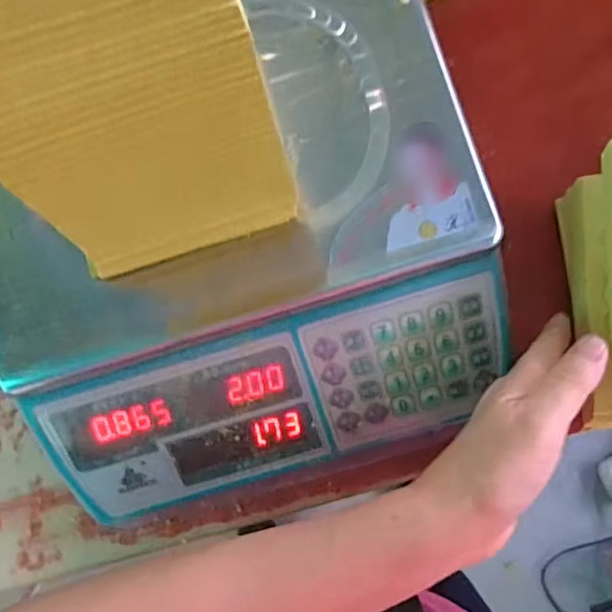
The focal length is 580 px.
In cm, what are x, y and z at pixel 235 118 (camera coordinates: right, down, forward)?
(-2.9, -7.8, 26.1)

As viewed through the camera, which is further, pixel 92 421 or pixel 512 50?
pixel 512 50

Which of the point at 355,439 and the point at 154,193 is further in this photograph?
the point at 355,439

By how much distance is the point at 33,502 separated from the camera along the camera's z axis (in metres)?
0.428

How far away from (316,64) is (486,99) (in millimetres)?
161

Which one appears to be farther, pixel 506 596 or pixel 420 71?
pixel 506 596

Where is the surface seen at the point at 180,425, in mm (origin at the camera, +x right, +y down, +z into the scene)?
(-77, 75, 363)

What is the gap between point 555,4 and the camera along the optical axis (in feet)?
1.492

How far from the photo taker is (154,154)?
277 mm

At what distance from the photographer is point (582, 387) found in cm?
27.1

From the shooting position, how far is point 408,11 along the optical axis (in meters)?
0.356

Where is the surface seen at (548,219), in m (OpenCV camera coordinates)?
(0.175, -0.061, 0.416)

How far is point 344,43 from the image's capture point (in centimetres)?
35.2

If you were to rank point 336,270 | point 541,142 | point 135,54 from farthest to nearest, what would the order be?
point 541,142, point 336,270, point 135,54

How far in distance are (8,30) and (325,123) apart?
0.174 metres

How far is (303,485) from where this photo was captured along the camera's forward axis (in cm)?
40.2

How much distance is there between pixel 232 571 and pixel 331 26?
30.1 centimetres

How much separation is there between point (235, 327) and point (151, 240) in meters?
0.066

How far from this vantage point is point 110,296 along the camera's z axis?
0.348 m

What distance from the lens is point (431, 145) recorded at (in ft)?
1.110

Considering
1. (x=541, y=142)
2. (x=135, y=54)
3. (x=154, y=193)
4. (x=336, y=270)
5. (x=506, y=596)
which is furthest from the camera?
(x=506, y=596)

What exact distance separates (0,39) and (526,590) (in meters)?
1.282

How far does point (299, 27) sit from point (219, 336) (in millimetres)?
180
